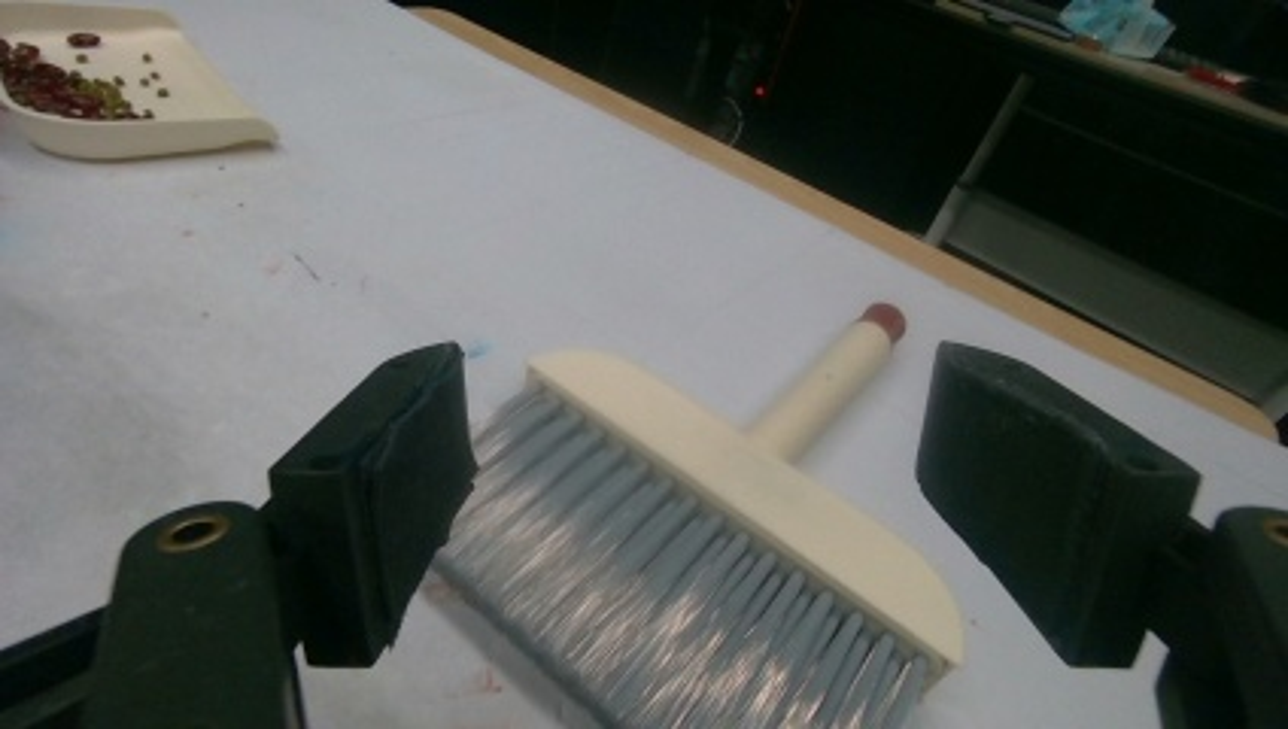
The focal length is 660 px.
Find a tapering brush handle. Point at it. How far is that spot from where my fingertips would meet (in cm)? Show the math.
Where the fingertips would meet: at (695, 402), depth ≈ 11.2 cm
Tapering brush handle: at (803, 411), depth ≈ 25.0 cm
Ahead = object depth - fingertip depth = 25.0 - 11.2 = 13.8 cm
Right of the fingertips ≈ 5.2 cm
Down from the fingertips ≈ 1.2 cm
Total distance = sqrt(ahead^2 + right^2 + down^2) = sqrt(13.8^2 + 5.2^2 + 1.2^2) = 14.8 cm
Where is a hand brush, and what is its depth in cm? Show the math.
Location: (712, 599)
Edge pixels: (450, 581), (871, 518)
Size in pixels = sqrt((871 - 450)^2 + (581 - 518)^2) = 426 px
True size ≈ 12.7 cm
Depth = focal length * true size / size in pixels = 660 * 12.7 / 426 = 19.7 cm
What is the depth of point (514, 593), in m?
0.18
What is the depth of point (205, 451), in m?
0.20
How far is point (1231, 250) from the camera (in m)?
1.29
